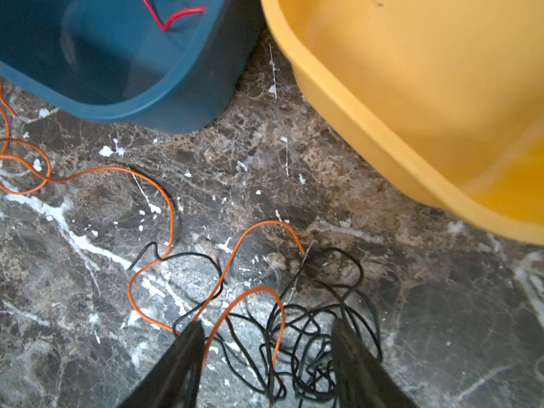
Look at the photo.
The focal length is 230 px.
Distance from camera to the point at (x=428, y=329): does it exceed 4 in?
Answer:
yes
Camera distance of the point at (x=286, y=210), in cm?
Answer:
~14.8 cm
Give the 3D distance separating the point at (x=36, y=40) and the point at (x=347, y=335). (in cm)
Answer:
~23.7 cm
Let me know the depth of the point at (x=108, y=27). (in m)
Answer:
~0.160 m
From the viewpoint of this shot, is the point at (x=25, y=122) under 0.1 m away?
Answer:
no
